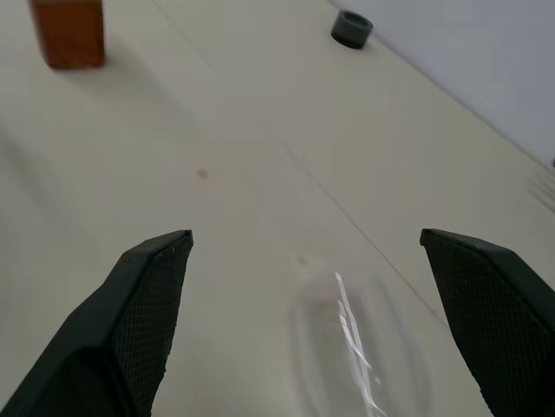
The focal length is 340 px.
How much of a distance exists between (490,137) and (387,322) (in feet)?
1.407

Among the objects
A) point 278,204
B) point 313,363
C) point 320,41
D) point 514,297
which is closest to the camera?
point 514,297

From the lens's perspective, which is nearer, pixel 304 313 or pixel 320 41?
pixel 304 313

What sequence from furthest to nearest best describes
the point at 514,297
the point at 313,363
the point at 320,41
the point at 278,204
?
the point at 320,41, the point at 278,204, the point at 313,363, the point at 514,297

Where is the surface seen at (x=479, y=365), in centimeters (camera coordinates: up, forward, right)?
(-3.4, 7.6, 4.6)

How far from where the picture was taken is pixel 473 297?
7.7cm

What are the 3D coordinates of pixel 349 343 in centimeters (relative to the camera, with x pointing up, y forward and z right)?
(-9.0, 23.2, 5.1)

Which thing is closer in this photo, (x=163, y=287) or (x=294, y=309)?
(x=163, y=287)

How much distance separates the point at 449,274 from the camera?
0.287 ft

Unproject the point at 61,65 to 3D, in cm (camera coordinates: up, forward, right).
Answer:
(13.3, 31.0, -19.5)

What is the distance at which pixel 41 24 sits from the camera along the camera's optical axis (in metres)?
0.277

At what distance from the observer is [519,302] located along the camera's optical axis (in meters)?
0.063

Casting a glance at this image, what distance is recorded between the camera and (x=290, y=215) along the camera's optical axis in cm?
29.5

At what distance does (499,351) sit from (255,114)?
0.334m

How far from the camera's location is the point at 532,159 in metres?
0.513

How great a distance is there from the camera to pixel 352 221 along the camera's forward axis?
31.4cm

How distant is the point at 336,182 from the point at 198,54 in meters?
0.228

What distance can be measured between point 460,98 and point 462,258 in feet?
1.967

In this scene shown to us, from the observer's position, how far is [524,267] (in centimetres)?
7.1

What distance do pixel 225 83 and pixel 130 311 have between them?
0.362 m

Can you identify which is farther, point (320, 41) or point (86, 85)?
point (320, 41)

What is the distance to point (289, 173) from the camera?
0.329 meters

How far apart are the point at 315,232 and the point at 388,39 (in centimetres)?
50.2
